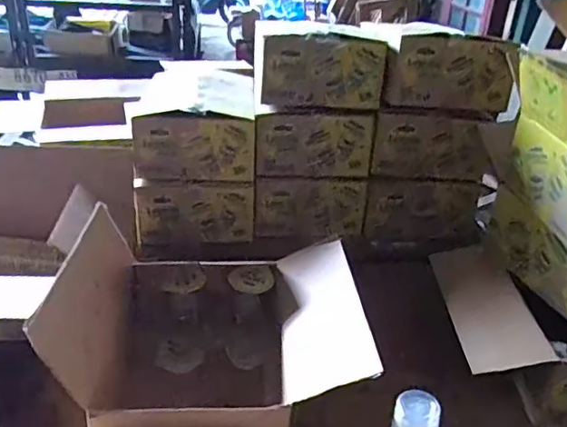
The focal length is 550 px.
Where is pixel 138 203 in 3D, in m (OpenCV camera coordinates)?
(-0.293, -0.019, 1.106)

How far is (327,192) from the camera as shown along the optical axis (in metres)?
1.157

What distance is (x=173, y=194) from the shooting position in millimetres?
1109

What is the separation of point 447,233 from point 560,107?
43.5cm

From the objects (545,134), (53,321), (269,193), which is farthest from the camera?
(269,193)

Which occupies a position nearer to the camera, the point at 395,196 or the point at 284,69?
the point at 284,69

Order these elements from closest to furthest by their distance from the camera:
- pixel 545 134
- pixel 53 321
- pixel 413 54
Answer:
pixel 53 321 → pixel 545 134 → pixel 413 54

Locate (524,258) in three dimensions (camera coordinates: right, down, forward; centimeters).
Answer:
(40.8, 7.6, 92.5)

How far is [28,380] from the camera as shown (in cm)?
81.1

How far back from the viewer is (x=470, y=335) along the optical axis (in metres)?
0.866

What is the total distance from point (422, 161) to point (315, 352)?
55.8 centimetres

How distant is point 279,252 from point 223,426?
0.589 meters

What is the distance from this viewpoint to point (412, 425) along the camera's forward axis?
50.0cm

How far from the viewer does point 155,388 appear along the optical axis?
0.865 m

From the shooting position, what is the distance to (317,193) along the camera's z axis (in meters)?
1.157

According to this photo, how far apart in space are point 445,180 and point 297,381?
60.9 cm

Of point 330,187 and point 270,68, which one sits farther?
point 330,187

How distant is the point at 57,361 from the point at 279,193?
2.042 feet

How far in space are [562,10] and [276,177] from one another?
0.585 meters

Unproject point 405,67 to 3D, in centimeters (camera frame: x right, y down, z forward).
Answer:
(23.2, -27.8, 104.3)

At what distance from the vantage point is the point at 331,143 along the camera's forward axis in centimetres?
111.6

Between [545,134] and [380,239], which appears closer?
[545,134]

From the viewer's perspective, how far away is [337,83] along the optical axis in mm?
1058
